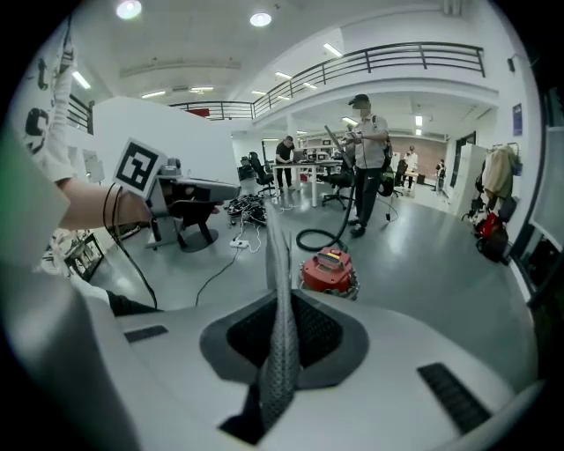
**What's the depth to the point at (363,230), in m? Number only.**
1.53

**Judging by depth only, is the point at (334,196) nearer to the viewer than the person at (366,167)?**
No

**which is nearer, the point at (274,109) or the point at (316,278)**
point at (316,278)

